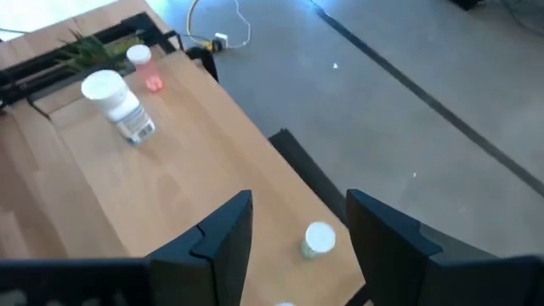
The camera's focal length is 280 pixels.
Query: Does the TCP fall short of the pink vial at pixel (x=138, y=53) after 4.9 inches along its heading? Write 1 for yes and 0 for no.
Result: 1
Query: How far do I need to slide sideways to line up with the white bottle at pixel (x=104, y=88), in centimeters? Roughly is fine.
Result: I'd say 18 centimeters to the left.
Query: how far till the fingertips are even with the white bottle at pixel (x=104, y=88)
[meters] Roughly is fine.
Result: About 0.18 meters.
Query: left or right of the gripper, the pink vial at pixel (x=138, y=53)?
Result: Left, as far as I can tell.
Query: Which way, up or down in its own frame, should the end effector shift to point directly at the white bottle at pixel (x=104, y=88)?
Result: It's up in the gripper's frame.
